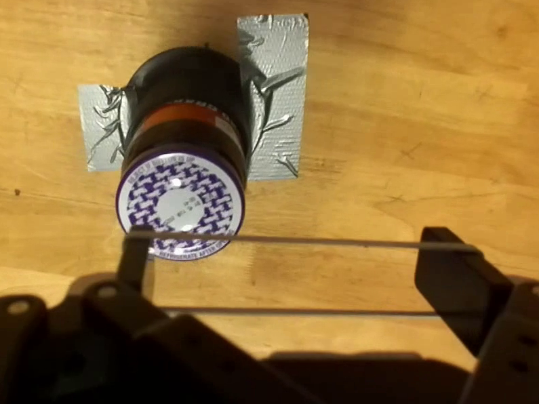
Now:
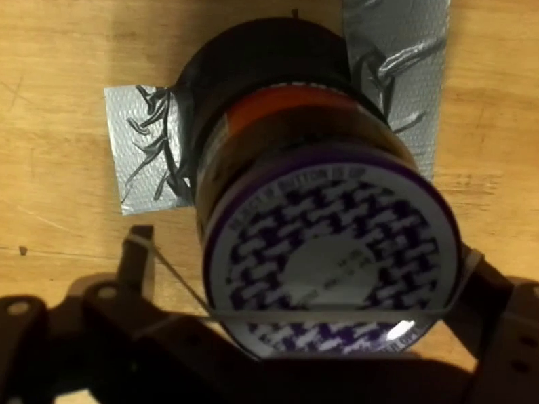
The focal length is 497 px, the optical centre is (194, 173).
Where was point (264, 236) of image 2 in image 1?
[146, 186]
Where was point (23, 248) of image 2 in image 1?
[17, 190]
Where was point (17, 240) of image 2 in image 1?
[13, 184]
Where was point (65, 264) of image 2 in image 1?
[46, 203]
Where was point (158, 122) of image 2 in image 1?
[114, 110]
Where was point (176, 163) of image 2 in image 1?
[124, 138]
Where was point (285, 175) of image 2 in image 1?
[155, 157]
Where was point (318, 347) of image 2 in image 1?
[175, 247]
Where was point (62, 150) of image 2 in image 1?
[47, 124]
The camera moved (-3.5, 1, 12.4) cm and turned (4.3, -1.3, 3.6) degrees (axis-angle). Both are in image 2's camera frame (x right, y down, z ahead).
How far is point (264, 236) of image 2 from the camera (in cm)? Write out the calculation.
Match in image 1: (146, 186)
Lens distortion: small
Without the rotation = (146, 186) rotated by (-4.3, 1.3, -3.6) degrees = (159, 226)
Shift in x = 159 − 264 = -105 px
Pixels from centre = 159 − 194 = -35 px
Depth = (focal length × move right − pixels from centre × move ahead) / shift = (497 × (-3.5) − (-35) × 12.4) / (-105) = (-1739.5 − (-434)) / (-105) = -1305.5 / (-105) = 12.4 cm
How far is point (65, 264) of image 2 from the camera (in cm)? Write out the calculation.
Match in image 1: (46, 203)
Lens distortion: small
Without the rotation = (46, 203) rotated by (-4.3, 1.3, -3.6) degrees = (60, 249)
Shift in y = 249 − 264 = -15 px
Pixels from centre = 249 − 173 = 76 px
Depth = (focal length × move down − pixels from centre × move ahead) / shift = (497 × 1 − 76 × 12.4) / (-15) = (497 − 942.4) / (-15) = -445.4 / (-15) = 29.7 cm
